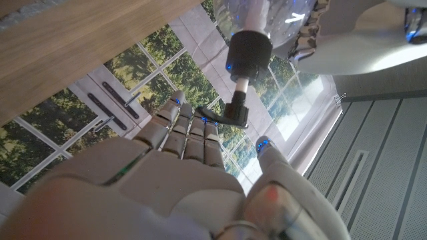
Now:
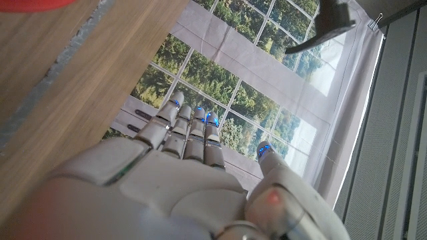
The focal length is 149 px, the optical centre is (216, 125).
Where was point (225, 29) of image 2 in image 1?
[221, 46]
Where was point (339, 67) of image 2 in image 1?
[302, 121]
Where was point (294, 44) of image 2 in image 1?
[275, 87]
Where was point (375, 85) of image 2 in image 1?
[327, 145]
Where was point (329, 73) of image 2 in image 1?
[293, 123]
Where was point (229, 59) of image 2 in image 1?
[215, 74]
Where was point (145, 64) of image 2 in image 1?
[132, 42]
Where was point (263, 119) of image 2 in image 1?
[227, 140]
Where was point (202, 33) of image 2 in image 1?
[200, 39]
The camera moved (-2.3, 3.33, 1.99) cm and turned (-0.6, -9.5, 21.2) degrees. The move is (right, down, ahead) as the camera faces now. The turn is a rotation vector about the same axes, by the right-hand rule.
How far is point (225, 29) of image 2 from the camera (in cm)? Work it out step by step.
In image 1: (221, 46)
Lens distortion: small, but non-square pixels can throw off triangulation
Estimated depth ≈ 55.3 cm
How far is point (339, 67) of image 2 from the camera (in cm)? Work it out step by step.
In image 1: (302, 121)
Lens distortion: small, but non-square pixels can throw off triangulation
Estimated depth ≈ 69.0 cm
